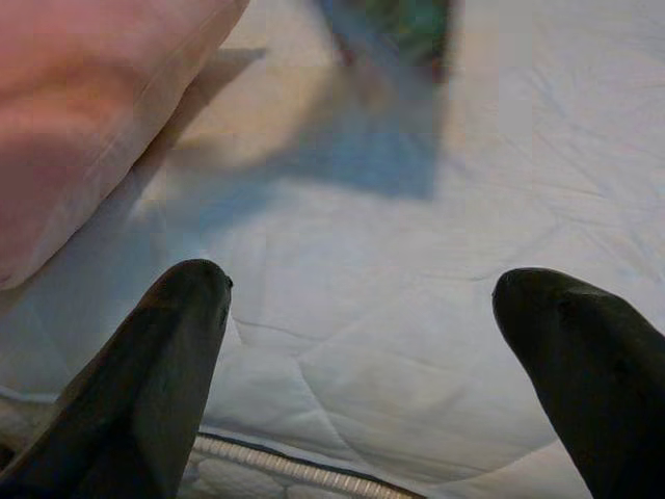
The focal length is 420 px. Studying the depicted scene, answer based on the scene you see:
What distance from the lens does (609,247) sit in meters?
0.278

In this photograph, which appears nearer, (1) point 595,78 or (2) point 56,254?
(2) point 56,254

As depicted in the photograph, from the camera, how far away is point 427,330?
0.837 ft

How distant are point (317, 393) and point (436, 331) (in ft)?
0.265

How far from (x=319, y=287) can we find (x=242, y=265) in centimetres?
5.7

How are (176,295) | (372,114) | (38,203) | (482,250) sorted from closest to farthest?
(176,295) < (38,203) < (482,250) < (372,114)

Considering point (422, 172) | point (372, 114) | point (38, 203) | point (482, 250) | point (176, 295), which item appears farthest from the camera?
point (372, 114)

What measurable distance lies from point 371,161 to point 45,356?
0.902 ft

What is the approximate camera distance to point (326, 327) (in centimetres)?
26.3

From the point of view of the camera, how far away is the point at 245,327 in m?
0.271

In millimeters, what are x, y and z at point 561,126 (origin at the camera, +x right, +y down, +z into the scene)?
(204, -110, 375)

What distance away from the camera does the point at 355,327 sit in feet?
0.853

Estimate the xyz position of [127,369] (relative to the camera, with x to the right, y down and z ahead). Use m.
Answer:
(-0.030, 0.018, 0.063)

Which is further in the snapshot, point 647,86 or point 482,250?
point 647,86

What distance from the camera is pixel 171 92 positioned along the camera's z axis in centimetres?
35.7

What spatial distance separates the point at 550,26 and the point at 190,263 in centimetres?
60.0

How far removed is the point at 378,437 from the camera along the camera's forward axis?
0.250 metres

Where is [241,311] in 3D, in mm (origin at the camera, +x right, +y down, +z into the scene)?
(-59, 40, 275)

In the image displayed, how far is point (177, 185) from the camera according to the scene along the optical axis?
13.25 inches

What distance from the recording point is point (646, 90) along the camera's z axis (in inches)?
16.02

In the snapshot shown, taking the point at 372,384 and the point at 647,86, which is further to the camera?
the point at 647,86

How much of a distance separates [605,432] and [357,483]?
0.767 ft
